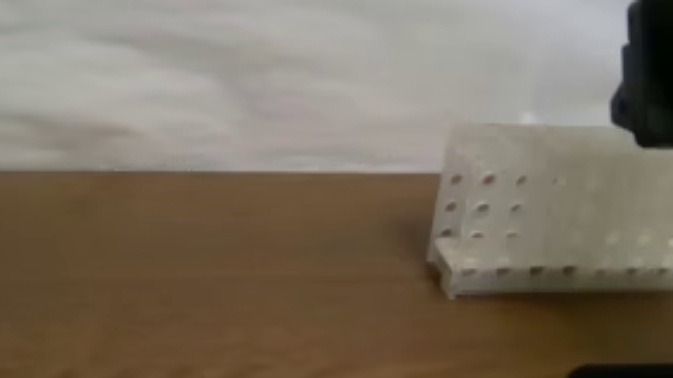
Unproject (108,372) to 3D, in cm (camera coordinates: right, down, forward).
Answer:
(-11.8, 9.5, 38.3)

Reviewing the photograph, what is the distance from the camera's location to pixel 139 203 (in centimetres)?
56.5

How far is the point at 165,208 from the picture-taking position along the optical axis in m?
0.560

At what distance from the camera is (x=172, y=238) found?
519 mm

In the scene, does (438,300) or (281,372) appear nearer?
(281,372)

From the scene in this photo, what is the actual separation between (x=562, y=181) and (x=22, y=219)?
0.358 m

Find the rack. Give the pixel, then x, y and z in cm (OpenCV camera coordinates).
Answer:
(581, 212), at (14.8, 1.6, 48.5)

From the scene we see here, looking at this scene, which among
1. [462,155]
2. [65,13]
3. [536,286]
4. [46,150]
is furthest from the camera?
[46,150]

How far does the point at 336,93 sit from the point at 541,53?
0.165 meters

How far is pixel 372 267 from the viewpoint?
0.507 metres

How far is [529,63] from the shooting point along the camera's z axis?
0.642 m

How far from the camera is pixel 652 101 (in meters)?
0.363

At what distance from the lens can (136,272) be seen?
18.72 inches

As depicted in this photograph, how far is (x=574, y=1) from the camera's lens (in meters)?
0.627

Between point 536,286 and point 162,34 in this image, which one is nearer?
point 536,286

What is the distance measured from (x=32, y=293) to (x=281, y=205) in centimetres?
20.4

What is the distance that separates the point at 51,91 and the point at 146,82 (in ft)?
0.239

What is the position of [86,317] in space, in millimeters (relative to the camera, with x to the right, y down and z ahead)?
(-143, 73, 426)
